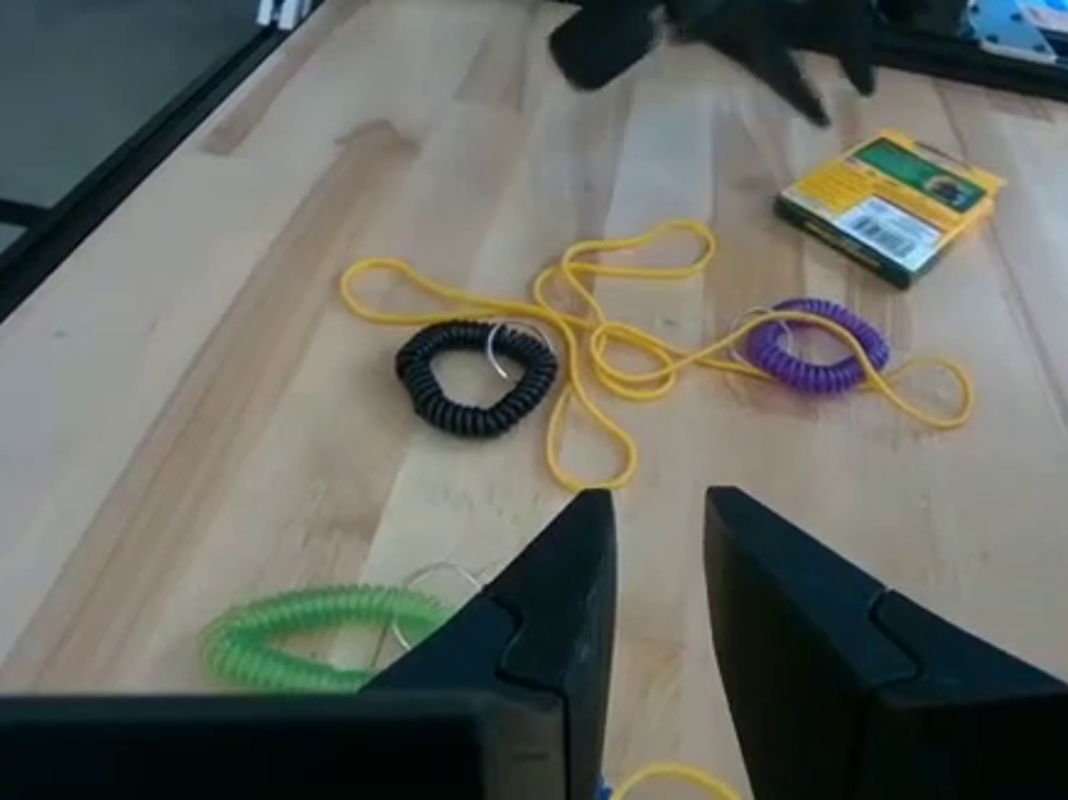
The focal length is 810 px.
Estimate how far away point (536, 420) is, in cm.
26.3
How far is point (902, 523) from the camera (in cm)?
25.5
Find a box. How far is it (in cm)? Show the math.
Pixel: (892, 197)
Opposite edges: (827, 160), (958, 237)
Size in the image = √((958 - 827)² + (237 - 160)²) = 152 px
Physical size ≈ 7.3 cm
Distance = focal length · physical size / size in the image = 810 · 7.3 / 152 = 38.9 cm
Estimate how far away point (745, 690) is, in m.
0.088
